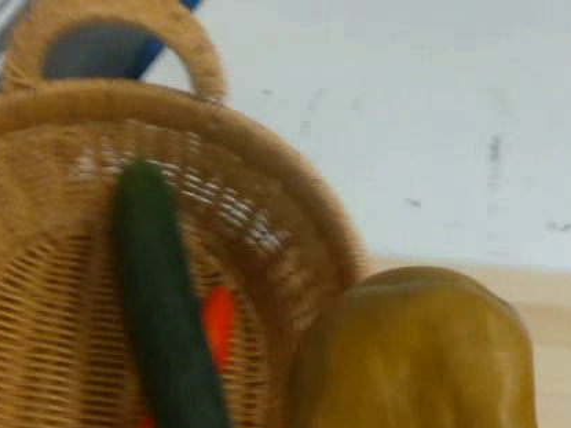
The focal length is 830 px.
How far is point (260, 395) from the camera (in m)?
0.426
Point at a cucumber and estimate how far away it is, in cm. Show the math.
Pixel: (180, 381)
Endpoints: (132, 348), (201, 329)
Span in the image = sqrt((201 - 132)^2 + (348 - 329)^2) = 72 px
Actual span ≈ 3.3 cm
Depth = focal length * actual span / span in the image = 830 * 3.3 / 72 = 38.0 cm
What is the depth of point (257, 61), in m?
0.527
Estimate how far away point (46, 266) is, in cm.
44.4
